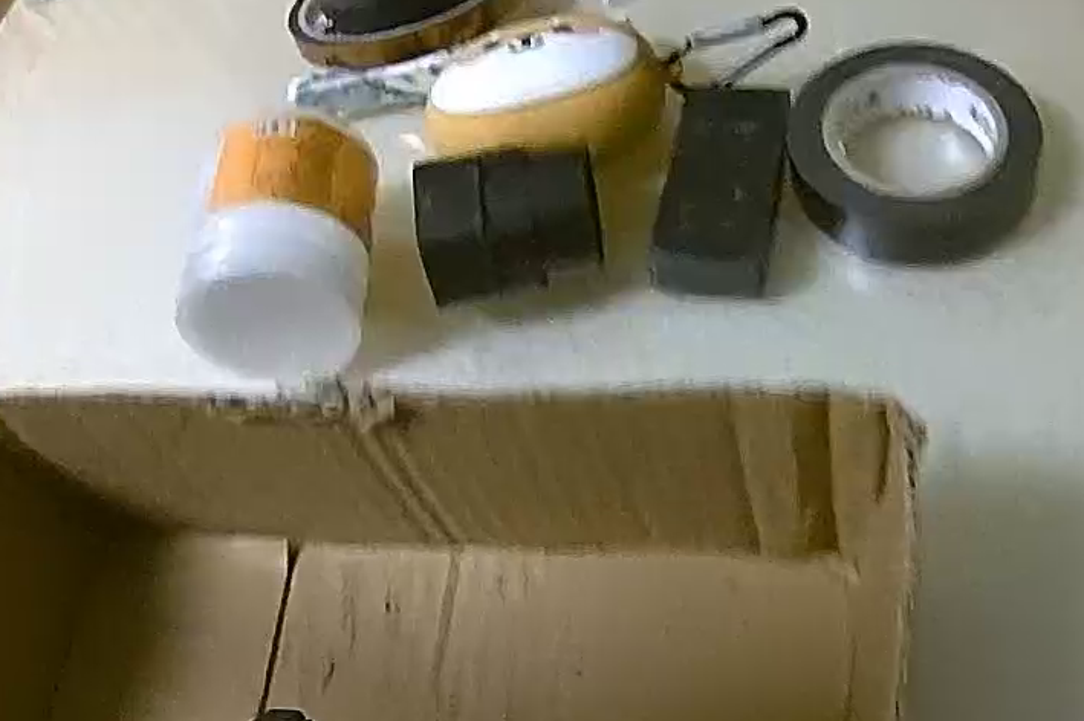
1. In a horizontally flipped copy of this photo, is the orange plush to the right or left of the tape roll?
right
2. Horizontally in the camera view, the space between the orange plush and the tape roll lies on which side of the orange plush, left or right?
right
3. If a marble started at the flat black case at (x=720, y=191) and rolled straight toward the right edge of the photo, would it cross the photo's centre line?
no
4. If paper is unrolled rightward across the image from beyond both, which of the white jar or the black block at (x=511, y=225) vanishes under it second?
the black block
5. Imagine wiping the image blank with a sideways stroke beginning at the left border. Does the white jar vanish ahead of the centre point?
yes
